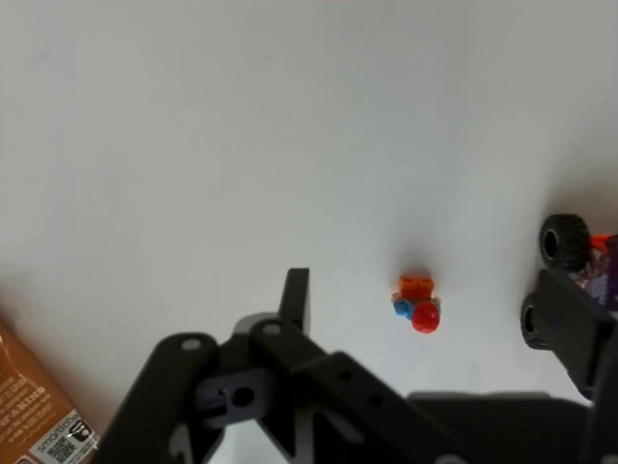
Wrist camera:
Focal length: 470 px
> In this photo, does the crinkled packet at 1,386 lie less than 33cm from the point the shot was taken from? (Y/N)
Y
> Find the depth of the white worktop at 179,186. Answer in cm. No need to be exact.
22cm
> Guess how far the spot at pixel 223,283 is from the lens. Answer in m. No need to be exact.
0.23m
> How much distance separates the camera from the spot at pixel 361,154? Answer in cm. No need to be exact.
21cm
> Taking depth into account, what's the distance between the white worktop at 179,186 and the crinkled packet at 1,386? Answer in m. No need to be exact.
0.13m
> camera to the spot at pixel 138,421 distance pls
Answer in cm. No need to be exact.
9cm
